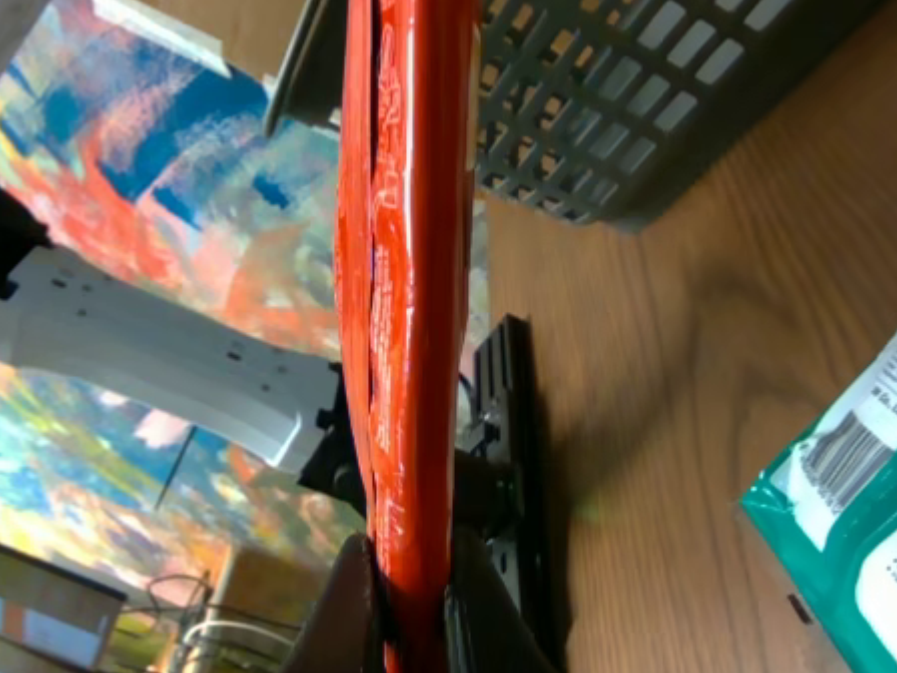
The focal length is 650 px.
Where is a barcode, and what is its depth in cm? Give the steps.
Position in the image: (849, 453)
Edge pixels: (818, 488), (869, 432)
Apparent size = √((869 - 818)² + (488 - 432)²) = 76 px
True size ≈ 2.8 cm
Depth = focal length · true size / apparent size = 650 · 2.8 / 76 = 23.9 cm
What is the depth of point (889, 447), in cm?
21.9
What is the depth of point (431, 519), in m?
0.08
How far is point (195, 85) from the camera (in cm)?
87.7
